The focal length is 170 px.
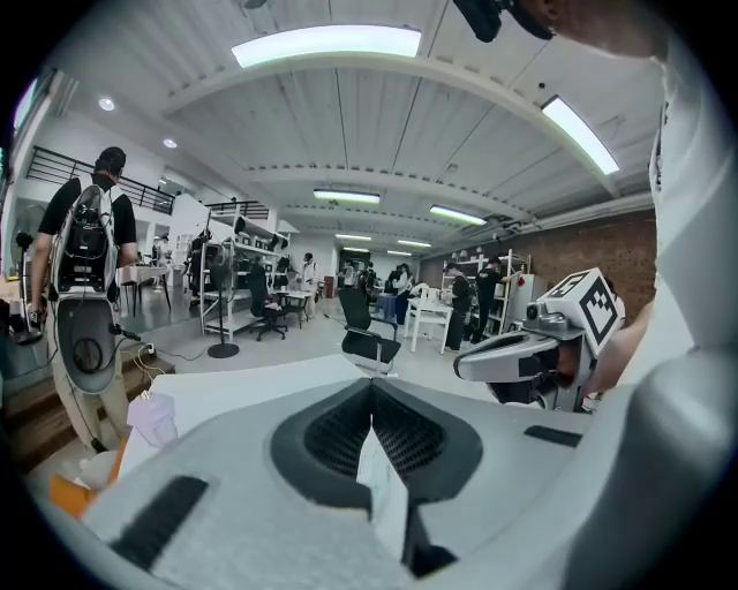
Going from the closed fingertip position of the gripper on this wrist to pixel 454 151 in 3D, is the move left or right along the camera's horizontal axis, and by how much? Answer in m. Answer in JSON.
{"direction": "right", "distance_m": 1.132}

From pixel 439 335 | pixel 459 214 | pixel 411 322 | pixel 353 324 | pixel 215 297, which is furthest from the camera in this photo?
pixel 411 322

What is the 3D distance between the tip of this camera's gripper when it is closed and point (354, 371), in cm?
59.8

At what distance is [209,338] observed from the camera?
2073 mm

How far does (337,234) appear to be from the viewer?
511.7 centimetres

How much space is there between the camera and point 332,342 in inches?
109.05

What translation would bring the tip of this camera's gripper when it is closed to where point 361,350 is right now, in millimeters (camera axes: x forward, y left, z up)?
(1494, 80, -487)

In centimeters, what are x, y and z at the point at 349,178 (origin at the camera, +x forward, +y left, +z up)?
(263.8, 32.6, 198.3)

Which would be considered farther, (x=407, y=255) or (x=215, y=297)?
(x=407, y=255)

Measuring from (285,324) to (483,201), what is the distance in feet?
15.322

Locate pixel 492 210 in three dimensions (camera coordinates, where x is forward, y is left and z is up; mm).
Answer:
(2846, -2465, 1675)

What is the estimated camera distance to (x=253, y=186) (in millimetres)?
2815

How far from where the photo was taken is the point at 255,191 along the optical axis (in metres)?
2.968

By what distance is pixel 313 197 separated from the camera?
12.602 feet

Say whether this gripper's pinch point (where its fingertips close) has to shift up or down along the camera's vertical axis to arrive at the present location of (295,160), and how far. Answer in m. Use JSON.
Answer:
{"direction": "up", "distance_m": 2.242}

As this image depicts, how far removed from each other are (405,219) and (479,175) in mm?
2608

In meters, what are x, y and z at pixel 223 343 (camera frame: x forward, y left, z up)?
(1.875, 1.943, -0.666)

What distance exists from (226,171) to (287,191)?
1.563 meters

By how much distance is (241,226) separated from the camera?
211.4 cm

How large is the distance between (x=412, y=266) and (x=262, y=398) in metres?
5.447

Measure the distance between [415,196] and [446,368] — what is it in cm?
336.0

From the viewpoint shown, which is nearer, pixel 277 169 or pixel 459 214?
pixel 277 169

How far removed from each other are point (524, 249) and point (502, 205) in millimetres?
1251

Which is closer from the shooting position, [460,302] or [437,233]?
[460,302]

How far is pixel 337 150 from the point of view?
2.088 metres

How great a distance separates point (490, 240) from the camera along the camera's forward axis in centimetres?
430.0

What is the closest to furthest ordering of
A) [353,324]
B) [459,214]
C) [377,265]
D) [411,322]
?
[353,324], [459,214], [411,322], [377,265]
